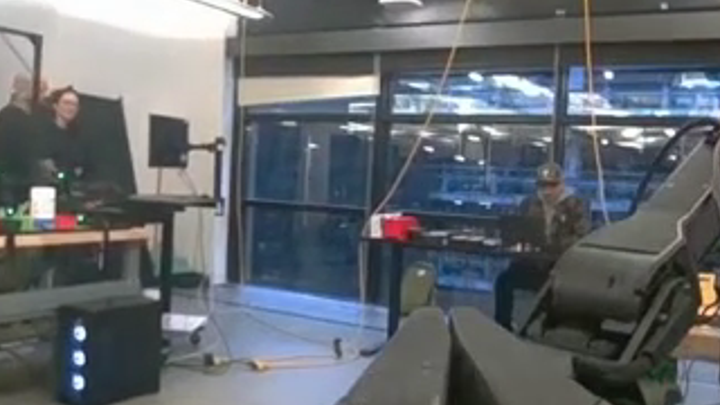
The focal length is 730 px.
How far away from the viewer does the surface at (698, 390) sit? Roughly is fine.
113 in
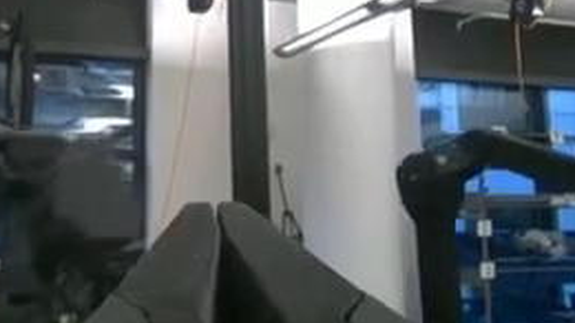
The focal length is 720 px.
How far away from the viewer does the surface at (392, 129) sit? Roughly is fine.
176 in
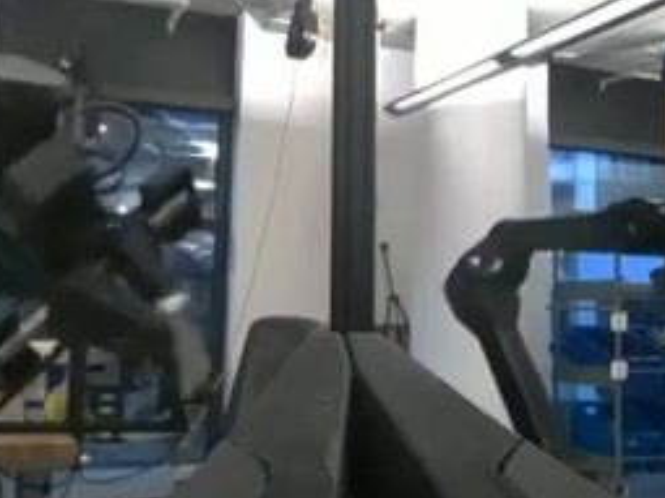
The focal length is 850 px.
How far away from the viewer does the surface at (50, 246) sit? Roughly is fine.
21 in
